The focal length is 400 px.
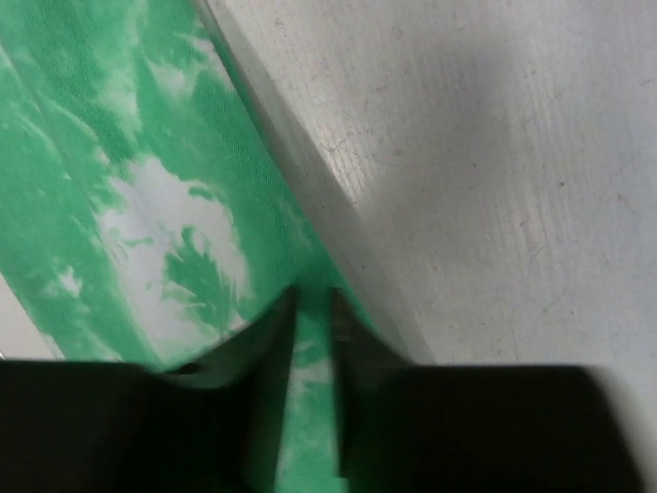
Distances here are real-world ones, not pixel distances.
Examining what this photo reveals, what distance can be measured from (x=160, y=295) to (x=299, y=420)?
89 millimetres

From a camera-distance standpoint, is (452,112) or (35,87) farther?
(35,87)

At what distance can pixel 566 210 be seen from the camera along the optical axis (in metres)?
0.141

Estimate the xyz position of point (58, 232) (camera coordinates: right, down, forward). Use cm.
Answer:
(-13.3, -1.0, 19.6)

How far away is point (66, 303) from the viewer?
0.211 m

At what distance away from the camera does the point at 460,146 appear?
0.467 ft

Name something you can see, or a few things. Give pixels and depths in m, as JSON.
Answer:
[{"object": "fabric", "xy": [134, 205], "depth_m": 0.173}]

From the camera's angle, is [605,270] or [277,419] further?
[605,270]

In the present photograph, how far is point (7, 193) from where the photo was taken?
19.3 centimetres

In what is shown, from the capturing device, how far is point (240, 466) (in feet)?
0.218

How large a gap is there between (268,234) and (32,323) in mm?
163

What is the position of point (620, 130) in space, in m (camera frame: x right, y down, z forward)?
(0.094, -0.039, 0.127)

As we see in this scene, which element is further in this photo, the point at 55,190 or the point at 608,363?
the point at 55,190

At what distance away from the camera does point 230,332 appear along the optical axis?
7.49 inches

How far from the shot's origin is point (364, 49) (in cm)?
13.9

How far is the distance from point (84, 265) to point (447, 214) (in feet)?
0.577

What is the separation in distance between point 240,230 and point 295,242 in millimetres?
24

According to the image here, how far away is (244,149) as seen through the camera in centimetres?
15.6
